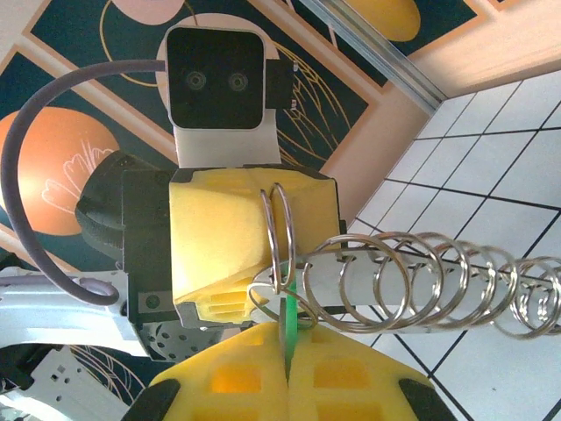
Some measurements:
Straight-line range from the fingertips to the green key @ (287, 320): 0.7 inches.
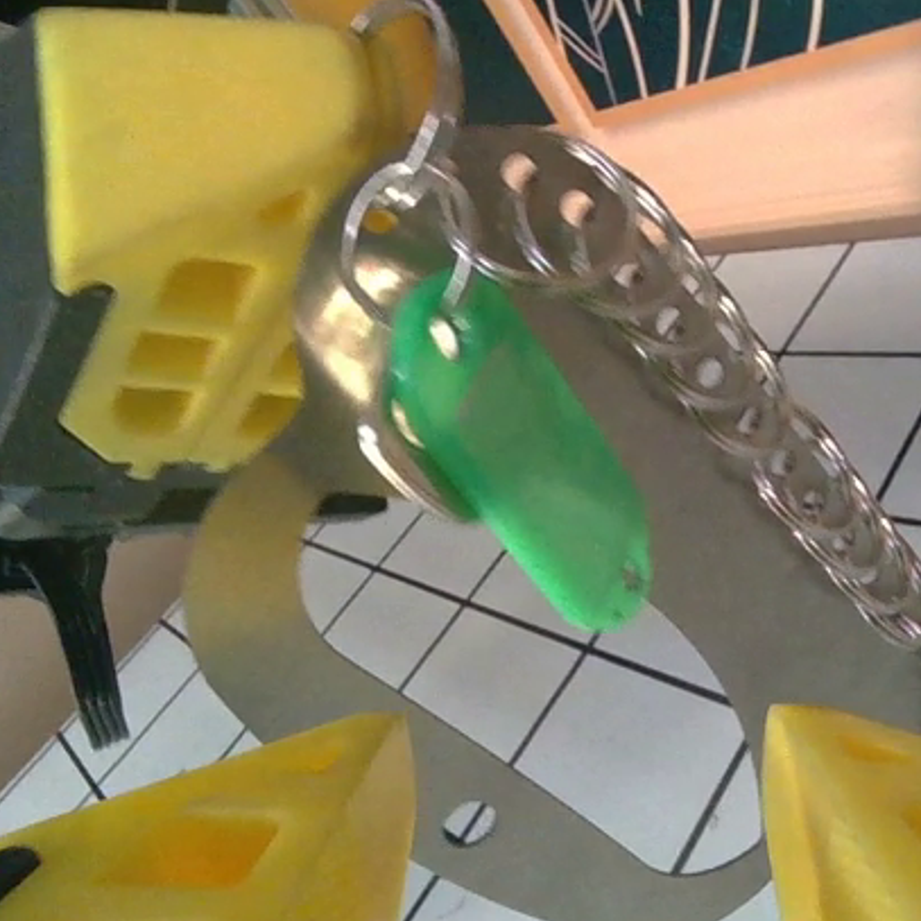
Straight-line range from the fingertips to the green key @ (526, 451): 1.3 inches.
